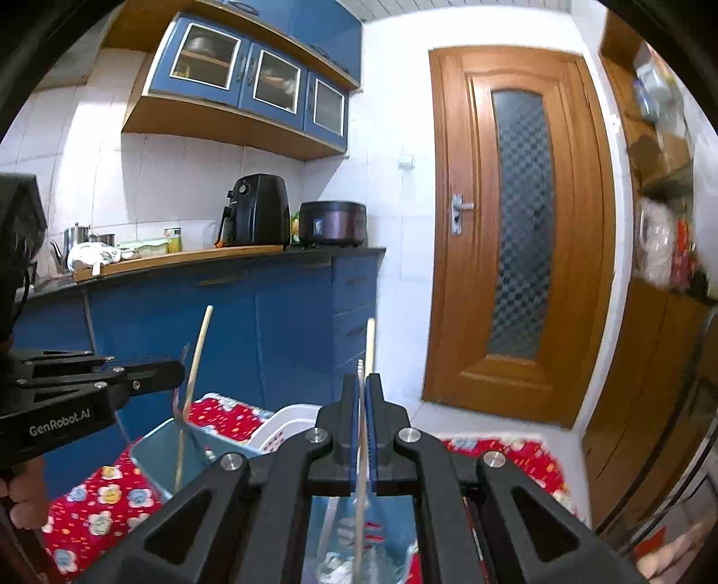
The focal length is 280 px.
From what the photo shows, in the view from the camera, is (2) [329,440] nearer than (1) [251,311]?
Yes

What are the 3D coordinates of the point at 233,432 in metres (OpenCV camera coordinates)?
(-0.189, 0.179, 0.350)

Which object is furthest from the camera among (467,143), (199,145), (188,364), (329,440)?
(467,143)

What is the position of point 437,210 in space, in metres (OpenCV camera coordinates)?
(0.359, -0.470, 1.180)

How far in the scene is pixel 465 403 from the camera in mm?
1298

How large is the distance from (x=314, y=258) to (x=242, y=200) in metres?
0.361

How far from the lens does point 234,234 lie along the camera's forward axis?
92.8 cm

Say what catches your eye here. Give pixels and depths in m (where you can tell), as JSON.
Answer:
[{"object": "pale fork", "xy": [360, 373]}, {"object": "blue caddy", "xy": [153, 458], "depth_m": 0.141}]

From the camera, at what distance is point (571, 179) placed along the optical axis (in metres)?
0.836

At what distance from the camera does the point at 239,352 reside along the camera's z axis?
2.403 ft

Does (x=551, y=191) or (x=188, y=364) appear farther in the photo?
(x=551, y=191)

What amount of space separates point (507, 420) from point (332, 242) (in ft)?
4.032

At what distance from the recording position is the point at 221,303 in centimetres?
65.8

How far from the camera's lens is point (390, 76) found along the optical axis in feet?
3.625

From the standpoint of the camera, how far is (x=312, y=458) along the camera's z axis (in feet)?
0.238

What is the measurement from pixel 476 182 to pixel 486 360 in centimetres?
83.1

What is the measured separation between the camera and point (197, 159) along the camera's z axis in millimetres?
915

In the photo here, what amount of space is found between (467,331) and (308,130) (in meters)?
1.209
